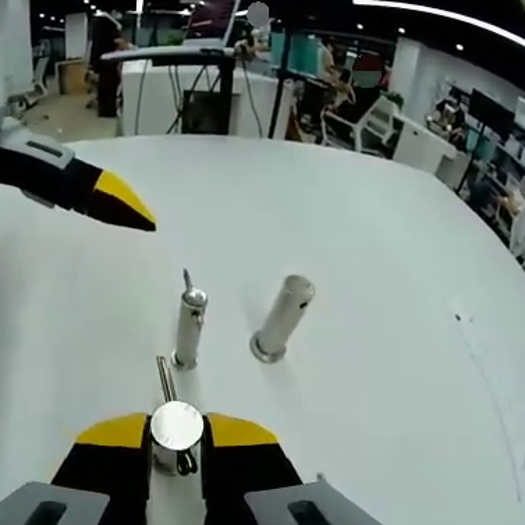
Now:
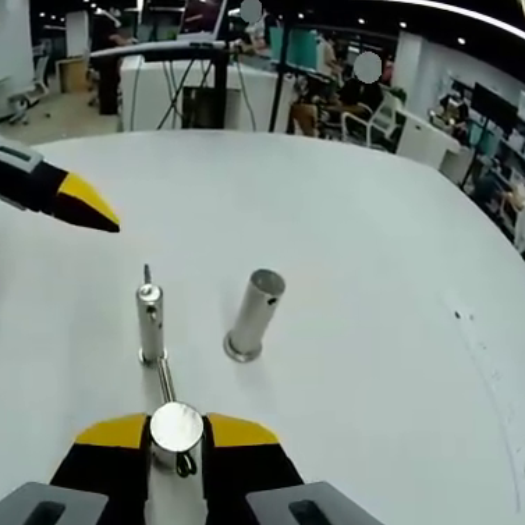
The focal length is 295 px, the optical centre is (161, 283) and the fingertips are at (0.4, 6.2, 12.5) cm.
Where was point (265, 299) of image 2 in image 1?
[298, 303]
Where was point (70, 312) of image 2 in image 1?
[97, 314]
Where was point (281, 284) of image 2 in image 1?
[312, 289]
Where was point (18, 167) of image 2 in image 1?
[51, 163]
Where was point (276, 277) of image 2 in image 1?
[307, 283]
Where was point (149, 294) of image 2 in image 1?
[196, 299]
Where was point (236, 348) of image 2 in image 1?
[262, 349]
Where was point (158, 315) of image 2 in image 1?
[201, 319]
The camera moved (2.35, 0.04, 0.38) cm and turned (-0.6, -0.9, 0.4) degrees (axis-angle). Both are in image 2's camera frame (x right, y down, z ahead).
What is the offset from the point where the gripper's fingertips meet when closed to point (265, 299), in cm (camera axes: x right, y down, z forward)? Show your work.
Same point in image 1: (298, 303)
Lens distortion: too large to triangulate
Depth ≈ 14.4 cm
Right of the camera ≈ 5.3 cm
Down from the camera ≈ 0.8 cm
From the fingertips = (right, down, depth) − fingertips = (5.3, 0.8, 14.4) − (0.4, 6.2, 12.5) = (4.9, -5.4, 1.9) cm
If I closed now, would that point be between the fingertips? no
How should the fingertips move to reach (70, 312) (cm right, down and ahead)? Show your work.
Same point in image 1: (97, 314)
Lens distortion: too large to triangulate
Depth ≈ 21.3 cm
Right of the camera ≈ -6.9 cm
Down from the camera ≈ 2.2 cm
From the fingertips = (right, down, depth) − fingertips = (-6.9, 2.2, 21.3) − (0.4, 6.2, 12.5) = (-7.3, -4.0, 8.8) cm
If I closed now, would that point be between the fingertips? no
